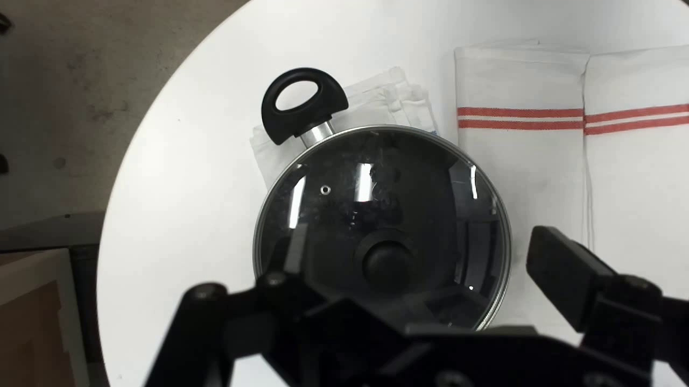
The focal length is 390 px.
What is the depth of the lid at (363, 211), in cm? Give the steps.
True span ~ 23.1 cm
Endpoints: (278, 179), (508, 265)
Apparent span = sqrt((508 - 278)**2 + (265 - 179)**2) = 246 px
Depth = focal length * true span / apparent span = 390 * 23.1 / 246 = 36.6 cm
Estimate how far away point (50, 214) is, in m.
1.184
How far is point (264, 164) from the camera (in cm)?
47.9
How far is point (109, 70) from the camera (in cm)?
115.5
